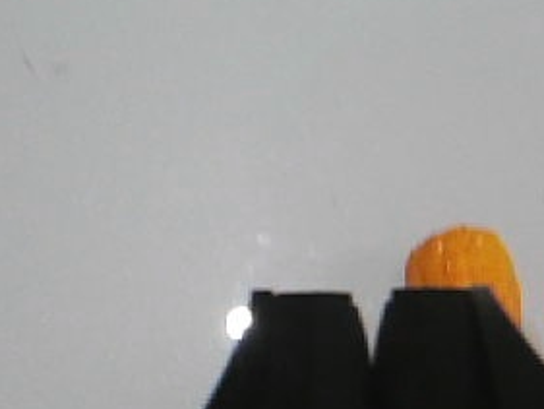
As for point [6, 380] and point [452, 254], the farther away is point [6, 380].
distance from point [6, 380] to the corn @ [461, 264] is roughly 7.7 in
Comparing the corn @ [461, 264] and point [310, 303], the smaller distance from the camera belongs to point [310, 303].
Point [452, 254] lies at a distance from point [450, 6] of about 8.1 in.
